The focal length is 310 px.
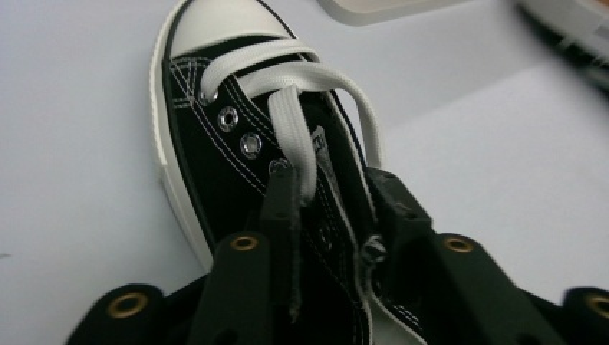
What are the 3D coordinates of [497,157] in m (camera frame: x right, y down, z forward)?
(0.131, -0.010, 0.210)

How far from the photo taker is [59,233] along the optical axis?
0.431 ft

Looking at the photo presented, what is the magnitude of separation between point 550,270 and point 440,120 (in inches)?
4.36

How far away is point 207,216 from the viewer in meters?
0.104

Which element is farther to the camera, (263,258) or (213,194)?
(213,194)

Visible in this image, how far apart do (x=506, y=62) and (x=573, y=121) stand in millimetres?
71

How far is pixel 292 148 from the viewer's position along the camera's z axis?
99 mm

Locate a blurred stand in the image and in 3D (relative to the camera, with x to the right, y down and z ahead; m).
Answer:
[573,28], at (0.226, -0.121, 0.260)

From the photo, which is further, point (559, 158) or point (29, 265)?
point (559, 158)

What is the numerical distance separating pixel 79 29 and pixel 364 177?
0.637ft

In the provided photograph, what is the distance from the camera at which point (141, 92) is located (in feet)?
0.564

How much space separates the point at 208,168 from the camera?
0.351ft

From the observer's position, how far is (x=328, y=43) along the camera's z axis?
225 mm

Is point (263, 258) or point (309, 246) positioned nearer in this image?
point (263, 258)

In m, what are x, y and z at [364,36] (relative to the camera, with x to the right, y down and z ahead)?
(0.045, -0.104, 0.237)

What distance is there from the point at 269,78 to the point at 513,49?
0.885ft

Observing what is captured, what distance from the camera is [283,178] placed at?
0.302 feet

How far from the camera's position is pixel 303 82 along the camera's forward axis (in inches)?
4.51
